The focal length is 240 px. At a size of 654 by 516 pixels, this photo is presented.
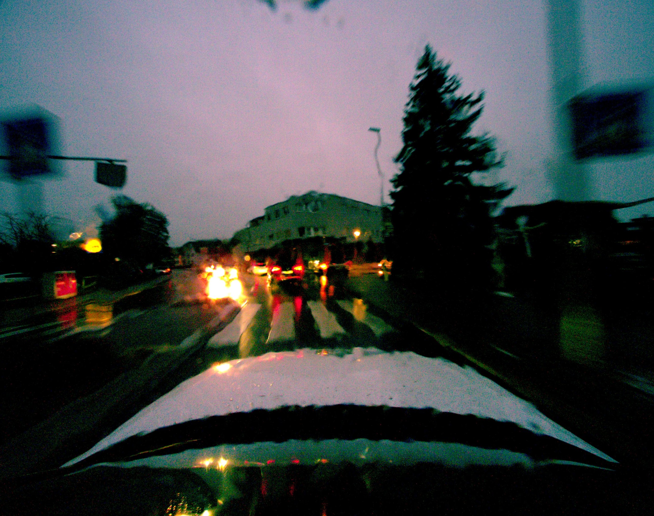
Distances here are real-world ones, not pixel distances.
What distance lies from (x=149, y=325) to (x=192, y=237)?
3773 millimetres

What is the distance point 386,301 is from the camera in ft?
26.9

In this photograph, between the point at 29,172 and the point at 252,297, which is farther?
the point at 252,297

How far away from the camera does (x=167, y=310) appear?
7906 millimetres

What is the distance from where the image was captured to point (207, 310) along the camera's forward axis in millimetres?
7814

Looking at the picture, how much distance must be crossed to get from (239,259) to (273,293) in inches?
2099

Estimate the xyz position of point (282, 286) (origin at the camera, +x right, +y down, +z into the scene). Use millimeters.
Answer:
(-2695, 1626, 13381)

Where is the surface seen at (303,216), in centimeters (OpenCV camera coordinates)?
(-388, -554, 3443)

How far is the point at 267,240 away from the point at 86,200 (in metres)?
40.2

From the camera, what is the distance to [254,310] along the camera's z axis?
746 centimetres

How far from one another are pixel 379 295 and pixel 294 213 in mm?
27469

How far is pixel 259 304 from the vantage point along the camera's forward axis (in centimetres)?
822

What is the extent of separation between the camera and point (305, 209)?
113 feet

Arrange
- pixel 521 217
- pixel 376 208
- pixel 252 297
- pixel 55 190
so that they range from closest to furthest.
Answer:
pixel 55 190, pixel 252 297, pixel 521 217, pixel 376 208

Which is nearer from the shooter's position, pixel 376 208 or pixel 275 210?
pixel 275 210

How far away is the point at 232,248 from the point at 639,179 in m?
64.6

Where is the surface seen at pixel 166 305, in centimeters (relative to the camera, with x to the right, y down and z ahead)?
(-557, 163, 827)

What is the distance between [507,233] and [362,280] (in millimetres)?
25472

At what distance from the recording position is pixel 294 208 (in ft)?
115

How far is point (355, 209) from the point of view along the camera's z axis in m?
40.4

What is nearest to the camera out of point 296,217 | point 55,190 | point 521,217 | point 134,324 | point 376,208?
point 55,190

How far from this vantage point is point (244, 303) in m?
8.45
